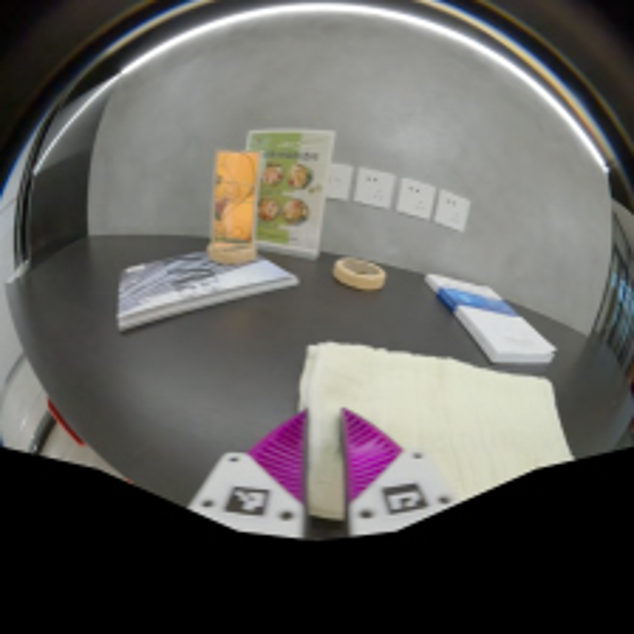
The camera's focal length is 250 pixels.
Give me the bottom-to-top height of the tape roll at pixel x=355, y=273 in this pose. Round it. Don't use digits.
Three centimetres
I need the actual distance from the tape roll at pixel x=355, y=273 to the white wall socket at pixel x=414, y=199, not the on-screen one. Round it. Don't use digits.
Twenty-seven centimetres
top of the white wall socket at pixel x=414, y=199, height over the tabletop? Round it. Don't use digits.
Twenty-three centimetres
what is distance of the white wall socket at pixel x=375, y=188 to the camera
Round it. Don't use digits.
Fifty-two centimetres
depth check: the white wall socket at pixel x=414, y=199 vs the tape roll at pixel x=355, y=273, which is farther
The white wall socket
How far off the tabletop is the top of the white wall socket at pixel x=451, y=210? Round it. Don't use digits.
Twenty-two centimetres
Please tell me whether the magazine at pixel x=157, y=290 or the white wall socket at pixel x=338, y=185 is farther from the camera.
The white wall socket
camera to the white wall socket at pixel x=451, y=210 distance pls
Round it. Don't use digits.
Fifty-one centimetres
